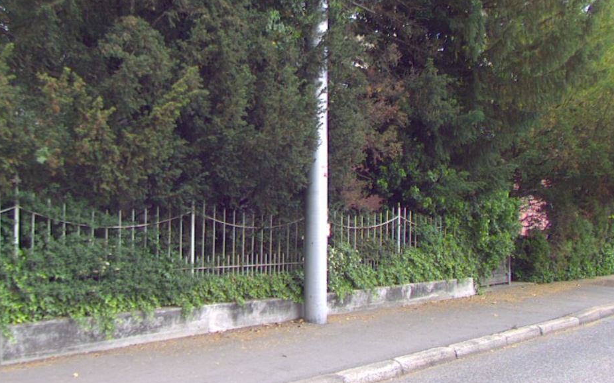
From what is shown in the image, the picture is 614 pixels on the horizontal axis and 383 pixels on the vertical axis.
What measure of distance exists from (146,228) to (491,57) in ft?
24.4

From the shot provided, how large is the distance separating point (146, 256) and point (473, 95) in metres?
7.01

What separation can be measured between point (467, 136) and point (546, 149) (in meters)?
3.08

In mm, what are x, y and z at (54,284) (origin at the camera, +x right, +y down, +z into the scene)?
(-2414, 860, 6006)

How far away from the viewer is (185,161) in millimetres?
7336

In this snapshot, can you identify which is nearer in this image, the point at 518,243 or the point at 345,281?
the point at 345,281

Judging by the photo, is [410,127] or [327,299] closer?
[327,299]

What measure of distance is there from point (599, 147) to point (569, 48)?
11.7 feet

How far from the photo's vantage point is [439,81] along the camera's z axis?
37.0 ft

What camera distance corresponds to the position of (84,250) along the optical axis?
20.5 ft

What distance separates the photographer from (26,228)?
6.22m

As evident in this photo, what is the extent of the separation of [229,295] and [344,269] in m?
2.41

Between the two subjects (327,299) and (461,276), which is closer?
(327,299)

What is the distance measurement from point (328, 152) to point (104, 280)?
352 centimetres

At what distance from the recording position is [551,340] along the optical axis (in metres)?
9.13

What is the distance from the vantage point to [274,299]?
8340mm

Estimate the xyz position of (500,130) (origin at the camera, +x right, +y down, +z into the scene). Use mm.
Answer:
(3111, -953, 11837)

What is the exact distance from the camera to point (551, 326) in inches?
386

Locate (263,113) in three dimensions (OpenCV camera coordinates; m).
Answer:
(-0.55, -0.92, 8.15)

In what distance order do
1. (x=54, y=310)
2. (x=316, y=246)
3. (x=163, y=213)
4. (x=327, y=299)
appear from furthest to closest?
(x=327, y=299), (x=316, y=246), (x=163, y=213), (x=54, y=310)

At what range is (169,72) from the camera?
6615mm

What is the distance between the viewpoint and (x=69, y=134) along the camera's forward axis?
6025 millimetres

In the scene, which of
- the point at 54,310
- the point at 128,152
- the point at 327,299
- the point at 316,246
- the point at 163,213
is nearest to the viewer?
the point at 54,310
